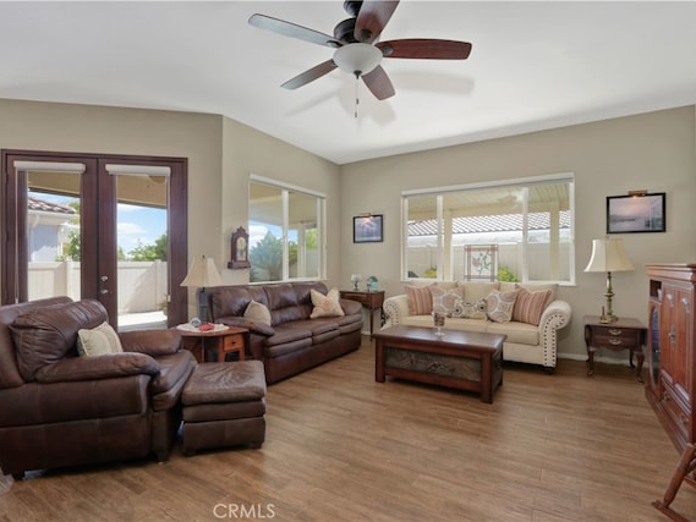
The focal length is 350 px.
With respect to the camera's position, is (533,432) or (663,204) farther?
(663,204)

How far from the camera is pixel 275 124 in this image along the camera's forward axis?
4435 mm

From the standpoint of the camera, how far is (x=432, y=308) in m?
4.76

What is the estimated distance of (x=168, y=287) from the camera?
160 inches

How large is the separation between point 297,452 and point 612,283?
4.10 m

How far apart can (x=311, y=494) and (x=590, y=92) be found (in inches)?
170

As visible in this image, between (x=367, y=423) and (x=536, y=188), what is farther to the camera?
(x=536, y=188)

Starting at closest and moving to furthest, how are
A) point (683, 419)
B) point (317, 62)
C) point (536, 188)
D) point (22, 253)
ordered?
point (683, 419) < point (317, 62) < point (22, 253) < point (536, 188)

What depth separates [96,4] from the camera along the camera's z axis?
7.57ft

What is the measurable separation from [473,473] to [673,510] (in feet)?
3.02

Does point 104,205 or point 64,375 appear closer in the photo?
point 64,375

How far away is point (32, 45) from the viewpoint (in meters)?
2.75

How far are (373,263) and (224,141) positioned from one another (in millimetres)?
3006

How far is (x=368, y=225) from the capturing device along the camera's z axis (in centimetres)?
599

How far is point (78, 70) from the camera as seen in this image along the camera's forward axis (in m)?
3.12

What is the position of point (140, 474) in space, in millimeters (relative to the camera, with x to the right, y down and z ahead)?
(-1197, 1230, 1994)

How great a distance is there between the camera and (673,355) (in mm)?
2501

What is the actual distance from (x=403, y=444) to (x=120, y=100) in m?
4.35

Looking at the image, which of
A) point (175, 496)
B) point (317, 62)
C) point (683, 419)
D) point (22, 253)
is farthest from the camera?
point (22, 253)

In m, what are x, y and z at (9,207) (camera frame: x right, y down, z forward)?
(-3.62, -0.57, 3.67)

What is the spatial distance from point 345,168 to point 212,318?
3.66 m

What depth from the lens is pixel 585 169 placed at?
440 centimetres

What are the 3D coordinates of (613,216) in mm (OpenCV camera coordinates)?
(3166, -526, 4255)
